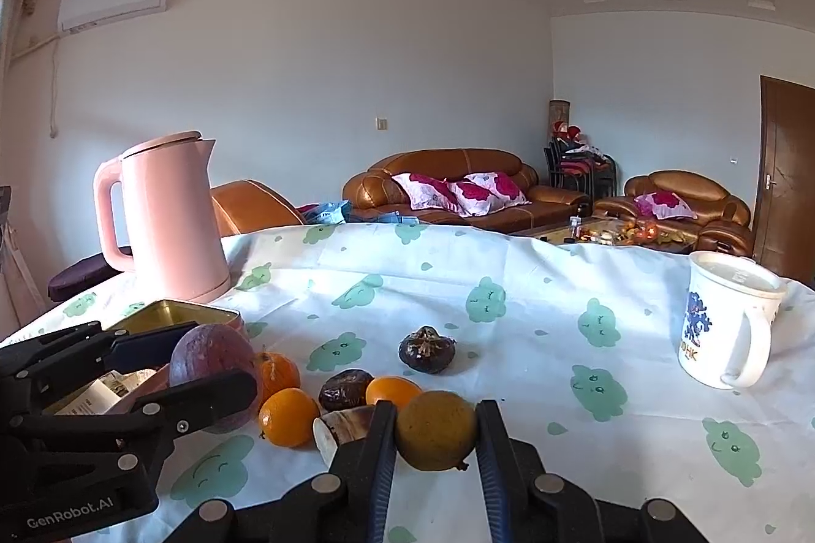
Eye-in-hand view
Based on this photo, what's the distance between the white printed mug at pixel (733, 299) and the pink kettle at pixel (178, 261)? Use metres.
0.585 metres
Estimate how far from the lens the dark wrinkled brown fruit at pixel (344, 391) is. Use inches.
That's 9.4 inches.
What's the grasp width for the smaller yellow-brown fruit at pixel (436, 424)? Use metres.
I'd estimate 0.023 metres.
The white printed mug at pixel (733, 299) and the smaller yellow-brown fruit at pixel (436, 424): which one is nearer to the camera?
Should be the smaller yellow-brown fruit.
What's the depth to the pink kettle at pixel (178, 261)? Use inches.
Approximately 15.7 inches.
